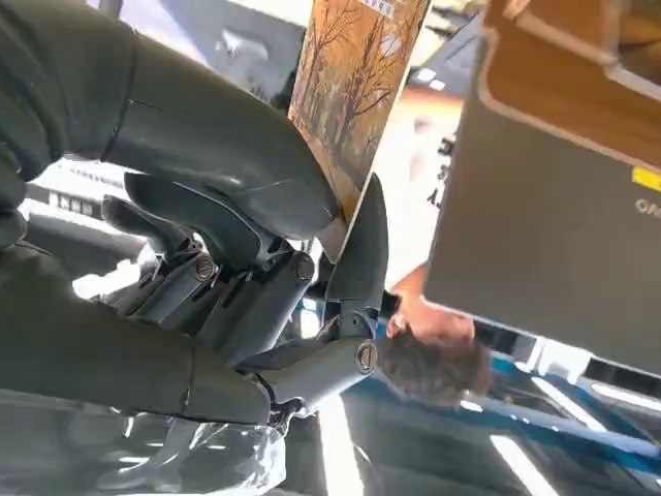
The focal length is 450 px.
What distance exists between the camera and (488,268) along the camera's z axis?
31.1cm

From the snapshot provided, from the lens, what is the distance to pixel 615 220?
0.337m

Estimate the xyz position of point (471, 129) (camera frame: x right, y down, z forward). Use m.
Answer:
(0.103, -0.086, 0.325)

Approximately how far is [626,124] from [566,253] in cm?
15.0

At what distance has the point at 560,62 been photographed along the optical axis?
0.611 feet

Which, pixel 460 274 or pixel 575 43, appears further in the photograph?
pixel 460 274

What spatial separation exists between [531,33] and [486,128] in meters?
0.150

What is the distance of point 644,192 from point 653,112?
0.186m

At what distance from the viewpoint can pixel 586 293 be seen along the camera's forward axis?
1.056 feet

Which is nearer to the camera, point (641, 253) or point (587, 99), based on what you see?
point (587, 99)

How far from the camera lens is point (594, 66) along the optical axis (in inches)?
7.44

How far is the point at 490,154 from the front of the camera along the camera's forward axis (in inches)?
12.78

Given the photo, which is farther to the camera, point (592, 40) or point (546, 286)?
point (546, 286)

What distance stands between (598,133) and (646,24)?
0.249 feet

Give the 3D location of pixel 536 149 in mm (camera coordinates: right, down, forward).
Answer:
(155, -74, 333)

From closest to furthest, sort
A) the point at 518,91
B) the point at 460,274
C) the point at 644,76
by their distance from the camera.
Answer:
the point at 644,76 < the point at 518,91 < the point at 460,274

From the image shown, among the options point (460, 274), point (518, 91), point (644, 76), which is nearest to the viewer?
point (644, 76)

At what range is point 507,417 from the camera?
3.803 meters

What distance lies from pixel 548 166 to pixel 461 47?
16.8cm

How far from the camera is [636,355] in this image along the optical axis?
0.320 metres

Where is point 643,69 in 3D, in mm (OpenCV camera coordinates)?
(84, -48, 118)

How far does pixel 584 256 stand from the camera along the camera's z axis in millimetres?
327

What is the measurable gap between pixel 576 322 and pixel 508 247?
7.4 centimetres
